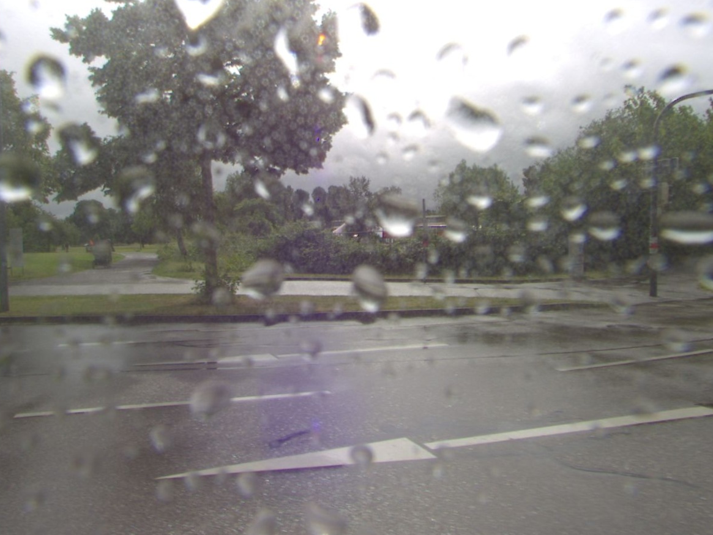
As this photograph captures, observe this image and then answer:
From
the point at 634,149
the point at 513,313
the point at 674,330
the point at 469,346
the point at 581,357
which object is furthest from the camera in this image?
the point at 634,149

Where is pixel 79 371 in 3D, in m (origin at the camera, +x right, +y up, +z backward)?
(-3.56, -1.28, -7.48)

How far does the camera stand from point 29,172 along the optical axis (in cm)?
2268

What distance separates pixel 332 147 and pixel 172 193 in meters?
30.8

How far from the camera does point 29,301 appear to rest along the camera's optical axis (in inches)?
644

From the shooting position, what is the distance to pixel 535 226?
93.0 ft

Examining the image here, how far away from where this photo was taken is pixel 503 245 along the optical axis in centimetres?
2594

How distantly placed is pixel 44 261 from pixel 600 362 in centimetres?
3147

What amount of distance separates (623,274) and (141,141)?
19.6 metres

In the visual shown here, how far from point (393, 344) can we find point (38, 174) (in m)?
19.1

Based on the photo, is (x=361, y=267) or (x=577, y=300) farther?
(x=361, y=267)

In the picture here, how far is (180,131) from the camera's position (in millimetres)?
14768

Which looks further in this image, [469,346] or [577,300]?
[577,300]

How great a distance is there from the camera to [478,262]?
83.5 feet

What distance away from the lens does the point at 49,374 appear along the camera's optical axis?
283 inches

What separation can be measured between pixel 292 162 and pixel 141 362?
8154 millimetres

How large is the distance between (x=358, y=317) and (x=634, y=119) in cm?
2525

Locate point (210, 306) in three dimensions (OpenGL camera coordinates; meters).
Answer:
(-3.57, -0.93, -14.44)

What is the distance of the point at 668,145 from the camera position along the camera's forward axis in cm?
2691

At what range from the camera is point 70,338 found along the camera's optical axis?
406 inches

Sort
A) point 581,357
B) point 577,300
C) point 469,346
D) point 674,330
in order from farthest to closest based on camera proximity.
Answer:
1. point 577,300
2. point 674,330
3. point 469,346
4. point 581,357

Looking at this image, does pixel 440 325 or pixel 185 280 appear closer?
pixel 440 325

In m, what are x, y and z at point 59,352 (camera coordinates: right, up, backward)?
(-4.50, -1.25, -8.81)
